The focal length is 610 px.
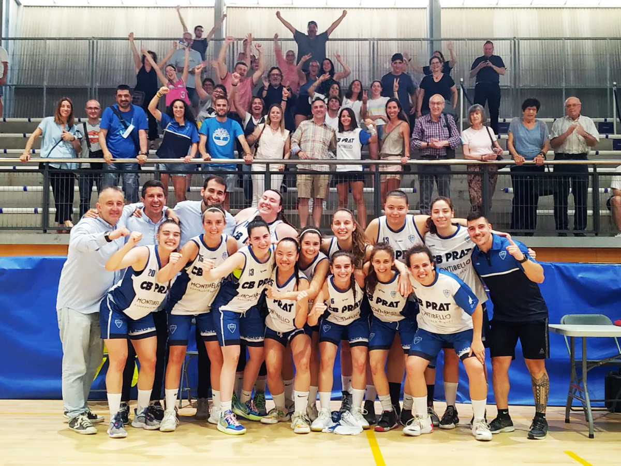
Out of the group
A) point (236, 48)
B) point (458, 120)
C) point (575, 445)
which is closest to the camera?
point (575, 445)

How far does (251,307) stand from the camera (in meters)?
5.52

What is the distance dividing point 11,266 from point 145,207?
214 cm

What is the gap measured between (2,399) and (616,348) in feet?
21.7

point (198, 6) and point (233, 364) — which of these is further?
point (198, 6)

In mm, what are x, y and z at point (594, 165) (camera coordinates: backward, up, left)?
(-7855, 871, -3668)

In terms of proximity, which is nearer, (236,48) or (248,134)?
(248,134)

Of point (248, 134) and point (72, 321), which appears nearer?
point (72, 321)

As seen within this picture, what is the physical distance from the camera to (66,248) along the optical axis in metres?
7.89

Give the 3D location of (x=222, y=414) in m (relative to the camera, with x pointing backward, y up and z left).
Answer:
(-5.21, -1.55, 0.75)

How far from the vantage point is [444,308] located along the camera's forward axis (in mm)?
5133

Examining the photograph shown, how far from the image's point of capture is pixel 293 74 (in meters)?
10.3

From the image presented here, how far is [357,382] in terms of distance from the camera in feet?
17.6

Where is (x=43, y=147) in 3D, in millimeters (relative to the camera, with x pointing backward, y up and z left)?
(-8000, 1125, 3504)

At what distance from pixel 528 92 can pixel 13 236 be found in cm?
1141

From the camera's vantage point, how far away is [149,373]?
521 centimetres

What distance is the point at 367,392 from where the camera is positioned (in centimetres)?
560

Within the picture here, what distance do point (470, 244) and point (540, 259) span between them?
113 inches

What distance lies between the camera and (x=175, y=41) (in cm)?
1109

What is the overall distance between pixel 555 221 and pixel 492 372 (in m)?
2.87

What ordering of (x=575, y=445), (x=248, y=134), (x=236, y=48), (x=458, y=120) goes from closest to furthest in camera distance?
(x=575, y=445)
(x=248, y=134)
(x=458, y=120)
(x=236, y=48)

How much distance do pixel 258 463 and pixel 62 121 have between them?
5.53 meters

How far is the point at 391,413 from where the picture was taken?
17.4 ft
